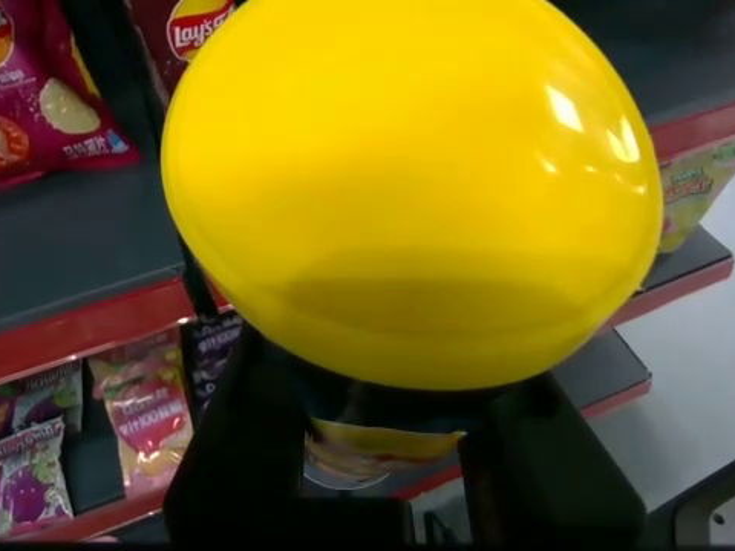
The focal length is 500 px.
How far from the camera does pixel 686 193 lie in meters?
0.856

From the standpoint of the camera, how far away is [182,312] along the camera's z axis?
39.0 centimetres

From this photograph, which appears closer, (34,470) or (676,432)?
(34,470)

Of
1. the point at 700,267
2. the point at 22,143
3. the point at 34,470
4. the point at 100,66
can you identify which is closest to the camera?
the point at 22,143

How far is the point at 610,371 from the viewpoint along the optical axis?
1.204 m

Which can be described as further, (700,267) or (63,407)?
(700,267)

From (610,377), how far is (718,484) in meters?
0.850

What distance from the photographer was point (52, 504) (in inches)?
24.92

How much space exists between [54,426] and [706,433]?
55.78 inches

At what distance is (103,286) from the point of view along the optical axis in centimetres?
37.0

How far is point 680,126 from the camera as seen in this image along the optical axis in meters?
0.490

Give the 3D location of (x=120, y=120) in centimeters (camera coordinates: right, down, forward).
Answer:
(-26.4, -16.6, 51.8)

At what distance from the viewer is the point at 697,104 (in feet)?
1.621

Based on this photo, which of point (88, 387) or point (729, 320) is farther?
point (729, 320)

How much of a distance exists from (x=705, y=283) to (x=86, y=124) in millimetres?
1004

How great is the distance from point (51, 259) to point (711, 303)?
166.1 cm

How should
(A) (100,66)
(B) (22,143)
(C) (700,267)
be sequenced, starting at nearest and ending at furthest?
1. (B) (22,143)
2. (A) (100,66)
3. (C) (700,267)

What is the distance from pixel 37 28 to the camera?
422 mm

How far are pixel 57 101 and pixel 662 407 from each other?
142.1 centimetres

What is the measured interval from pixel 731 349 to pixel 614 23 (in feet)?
3.859

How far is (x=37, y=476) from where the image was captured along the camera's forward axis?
644 millimetres

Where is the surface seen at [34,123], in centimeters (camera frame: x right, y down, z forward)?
(-29.0, -13.3, 41.7)

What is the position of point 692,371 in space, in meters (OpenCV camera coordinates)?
(0.855, 0.253, 1.361)
